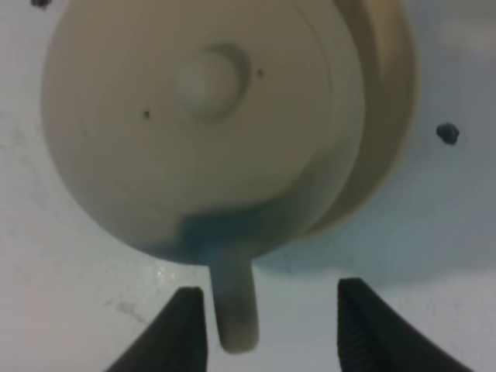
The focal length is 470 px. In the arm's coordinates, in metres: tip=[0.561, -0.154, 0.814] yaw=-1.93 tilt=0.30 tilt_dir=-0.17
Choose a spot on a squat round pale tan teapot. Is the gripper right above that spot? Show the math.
Squat round pale tan teapot: pixel (193, 131)
Where the gripper would land: (260, 246)
Error right in the image ≈ -0.017 m
Error up in the image ≈ 0.044 m
Image right, in the arm's axes = (cos(yaw), sin(yaw)) = (cos(-1.93), sin(-1.93)) = (-0.352, -0.936)
Image up, in the arm's axes = (-sin(yaw), cos(yaw)) = (0.936, -0.352)
Move = error right · image right + error up · image up = -0.017 · (-0.352, -0.936) + 0.044 · (0.936, -0.352) = (0.047, 0.000) m
New position = tip + move = (0.561, -0.154) + (0.047, 0.000) = (0.608, -0.154) m
Distance to move = √(0.047² + 0.000²) = 0.047 m
Lined up (within 0.02 m)? 0.047 ≥ 0.02, so no
